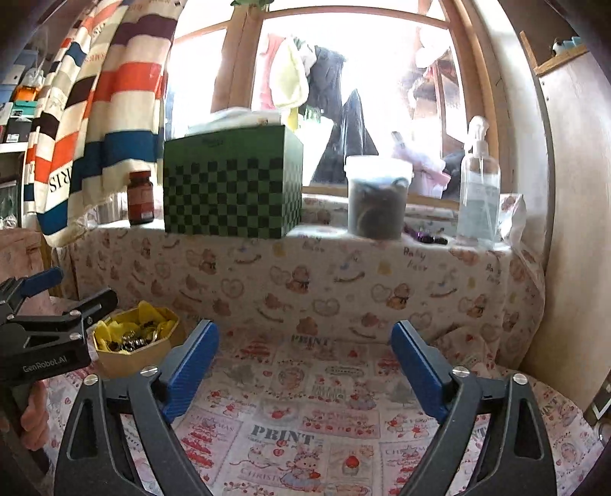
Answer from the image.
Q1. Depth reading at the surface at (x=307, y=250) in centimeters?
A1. 28.9 centimeters

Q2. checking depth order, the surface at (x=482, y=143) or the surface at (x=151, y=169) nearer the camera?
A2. the surface at (x=482, y=143)

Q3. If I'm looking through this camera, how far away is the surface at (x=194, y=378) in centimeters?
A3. 7.7 centimeters

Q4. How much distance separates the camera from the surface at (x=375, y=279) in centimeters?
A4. 28.6 centimeters

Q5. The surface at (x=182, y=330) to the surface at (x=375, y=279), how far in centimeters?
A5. 24.9 centimeters

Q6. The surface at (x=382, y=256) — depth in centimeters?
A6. 27.6 centimeters

